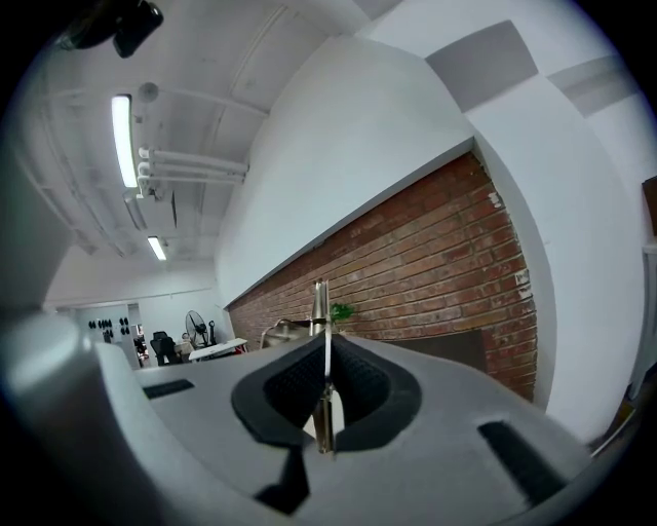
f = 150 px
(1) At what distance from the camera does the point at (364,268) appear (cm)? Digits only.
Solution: 83.0
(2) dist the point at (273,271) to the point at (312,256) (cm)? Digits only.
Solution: 48.9
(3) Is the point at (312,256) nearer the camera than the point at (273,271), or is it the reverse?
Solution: point at (312,256)
